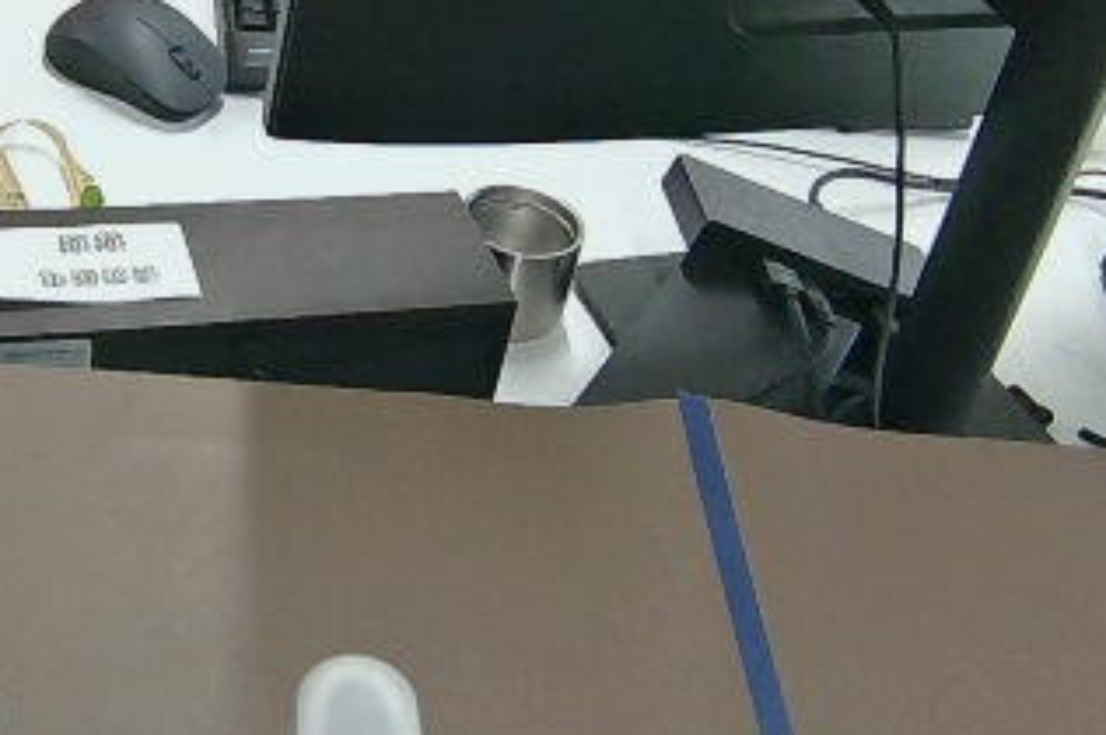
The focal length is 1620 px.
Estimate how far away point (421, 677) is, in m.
0.453
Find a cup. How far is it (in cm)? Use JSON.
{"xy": [530, 229], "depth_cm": 74.8}
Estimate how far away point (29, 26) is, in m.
0.922
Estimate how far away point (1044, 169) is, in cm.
59.7
